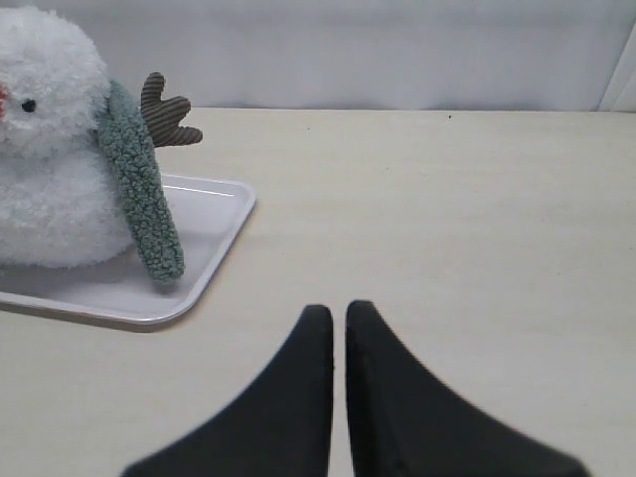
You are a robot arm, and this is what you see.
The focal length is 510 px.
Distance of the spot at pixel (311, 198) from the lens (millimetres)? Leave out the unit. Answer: 507
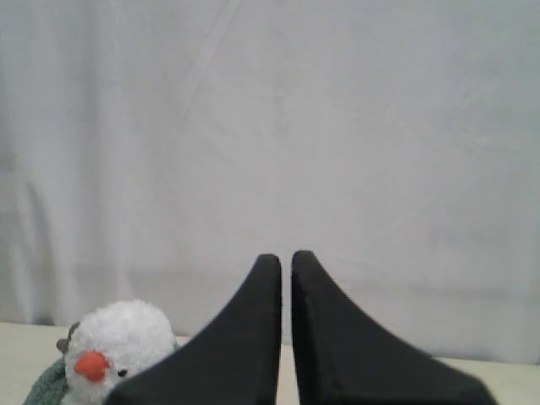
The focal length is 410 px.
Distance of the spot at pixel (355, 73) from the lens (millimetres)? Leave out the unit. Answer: 674
